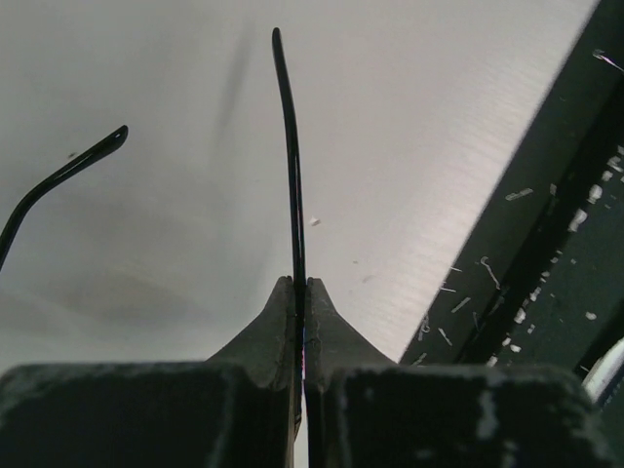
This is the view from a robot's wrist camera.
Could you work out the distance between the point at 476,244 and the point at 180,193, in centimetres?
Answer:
14.8
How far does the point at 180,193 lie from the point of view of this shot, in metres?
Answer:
0.202
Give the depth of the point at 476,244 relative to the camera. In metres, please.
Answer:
0.211
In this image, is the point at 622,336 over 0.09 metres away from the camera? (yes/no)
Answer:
Yes
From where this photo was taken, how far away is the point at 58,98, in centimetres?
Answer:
19.4
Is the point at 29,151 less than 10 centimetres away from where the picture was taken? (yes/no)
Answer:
No
